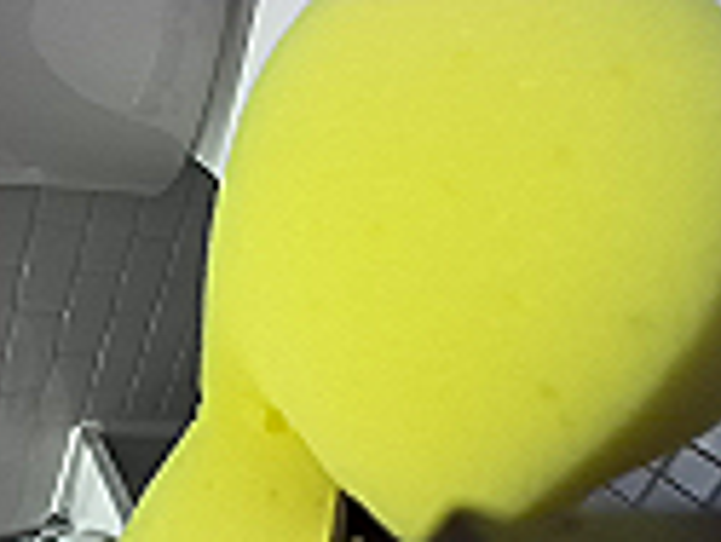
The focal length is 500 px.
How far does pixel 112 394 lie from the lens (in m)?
0.948

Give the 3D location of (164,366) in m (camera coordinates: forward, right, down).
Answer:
(0.999, -0.405, 0.197)

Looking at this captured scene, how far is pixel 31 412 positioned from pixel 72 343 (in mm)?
155

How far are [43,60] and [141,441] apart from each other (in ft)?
2.560

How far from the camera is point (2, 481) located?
0.872m

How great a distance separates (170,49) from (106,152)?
0.147 metres

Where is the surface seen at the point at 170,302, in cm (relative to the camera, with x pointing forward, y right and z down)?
(94.4, -37.0, 6.2)

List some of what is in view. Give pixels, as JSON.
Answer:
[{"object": "sponge", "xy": [481, 250]}]

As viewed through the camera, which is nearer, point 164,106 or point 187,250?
point 164,106

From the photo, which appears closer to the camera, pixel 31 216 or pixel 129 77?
pixel 129 77

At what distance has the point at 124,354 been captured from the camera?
0.926 meters

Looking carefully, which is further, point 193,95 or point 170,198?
point 170,198

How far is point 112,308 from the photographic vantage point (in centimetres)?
86.9

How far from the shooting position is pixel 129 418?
0.999 meters

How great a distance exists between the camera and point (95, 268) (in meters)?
0.818

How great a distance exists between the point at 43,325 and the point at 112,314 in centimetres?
11.5

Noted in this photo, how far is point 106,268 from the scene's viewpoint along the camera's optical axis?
0.830m

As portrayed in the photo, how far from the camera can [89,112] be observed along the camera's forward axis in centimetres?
55.2
